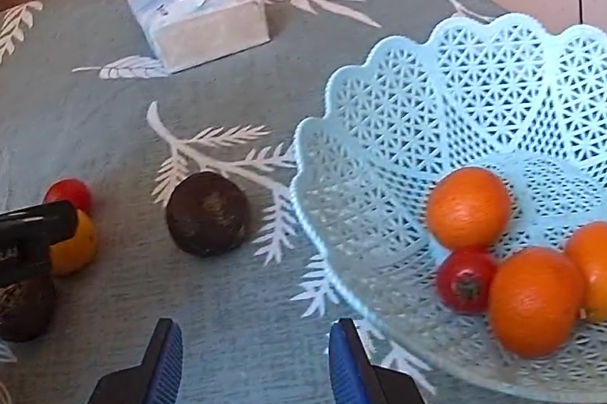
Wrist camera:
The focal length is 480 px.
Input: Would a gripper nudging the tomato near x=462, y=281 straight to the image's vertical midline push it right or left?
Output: left
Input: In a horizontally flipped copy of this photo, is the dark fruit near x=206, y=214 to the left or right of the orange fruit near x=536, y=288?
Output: right
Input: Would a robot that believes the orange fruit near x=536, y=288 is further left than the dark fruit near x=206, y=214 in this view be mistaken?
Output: yes
